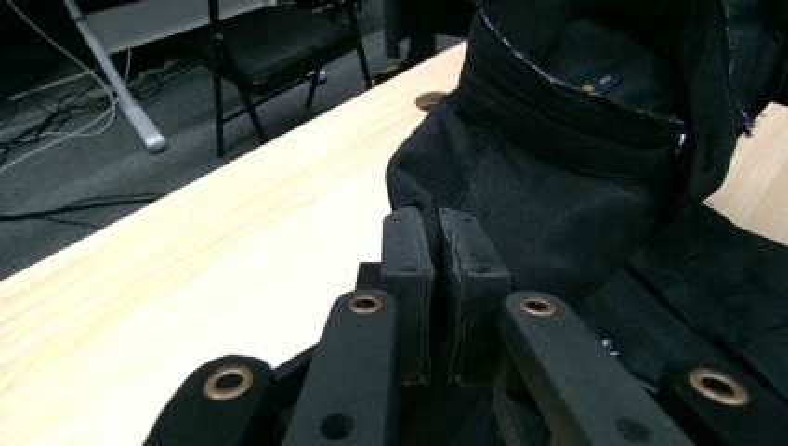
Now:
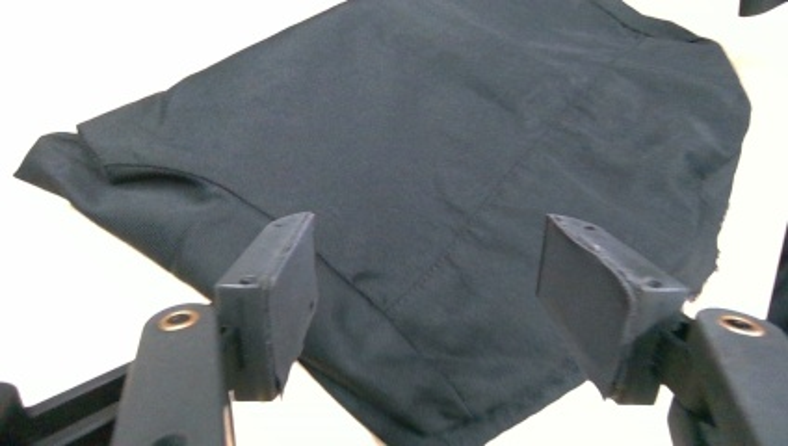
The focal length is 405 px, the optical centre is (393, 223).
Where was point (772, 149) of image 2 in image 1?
out of view
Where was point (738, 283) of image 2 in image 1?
out of view
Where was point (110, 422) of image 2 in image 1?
on the gripper
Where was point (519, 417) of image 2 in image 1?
out of view
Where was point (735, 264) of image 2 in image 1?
out of view
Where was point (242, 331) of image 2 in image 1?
on the gripper
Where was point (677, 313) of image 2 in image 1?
on the gripper
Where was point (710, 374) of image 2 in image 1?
on the gripper
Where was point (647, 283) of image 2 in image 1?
on the gripper
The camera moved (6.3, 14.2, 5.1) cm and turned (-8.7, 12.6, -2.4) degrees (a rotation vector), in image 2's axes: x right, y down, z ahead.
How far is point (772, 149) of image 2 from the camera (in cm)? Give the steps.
Same point in image 1: out of view, so can't triangulate
Depth by eye ≈ 25.2 cm
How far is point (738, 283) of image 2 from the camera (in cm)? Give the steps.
Same point in image 1: out of view, so can't triangulate
Depth by eye ≈ 18.8 cm
